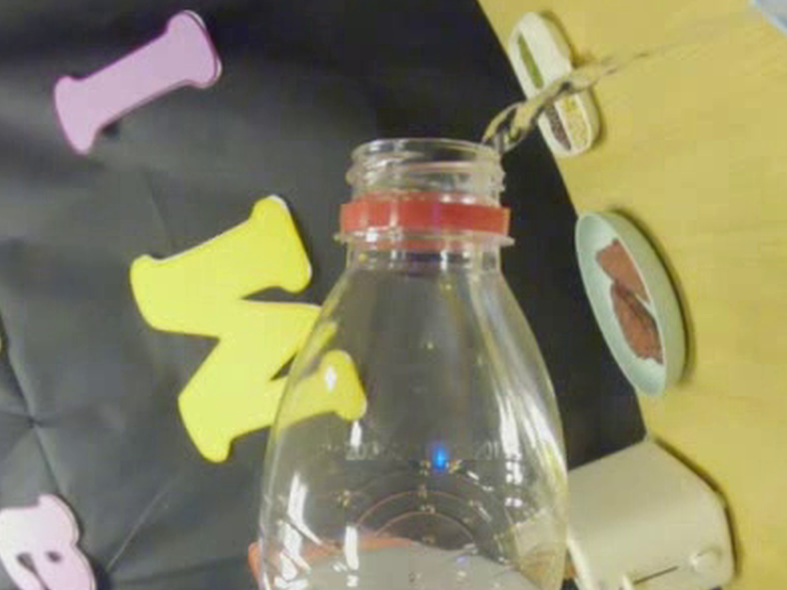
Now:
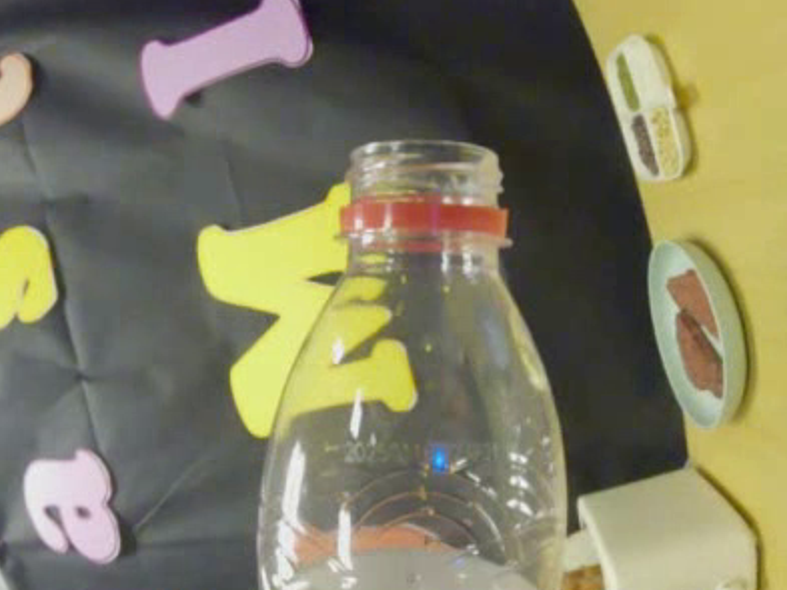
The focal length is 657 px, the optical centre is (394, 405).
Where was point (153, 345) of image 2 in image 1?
[99, 381]
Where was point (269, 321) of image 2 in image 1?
[210, 344]
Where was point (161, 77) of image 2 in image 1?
[76, 112]
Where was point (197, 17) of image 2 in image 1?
[106, 48]
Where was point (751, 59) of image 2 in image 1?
[639, 18]
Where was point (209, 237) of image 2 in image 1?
[141, 267]
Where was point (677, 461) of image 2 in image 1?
[635, 434]
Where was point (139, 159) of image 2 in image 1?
[63, 196]
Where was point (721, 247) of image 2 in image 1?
[641, 211]
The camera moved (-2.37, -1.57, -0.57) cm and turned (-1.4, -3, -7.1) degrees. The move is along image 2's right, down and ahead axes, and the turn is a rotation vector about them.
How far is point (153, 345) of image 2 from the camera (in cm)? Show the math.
Same point in image 1: (99, 381)
Lens distortion: too large to triangulate
Estimated depth ≈ 106.2 cm
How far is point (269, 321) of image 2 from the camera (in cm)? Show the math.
Same point in image 1: (210, 344)
Lens distortion: too large to triangulate
Estimated depth ≈ 97.9 cm
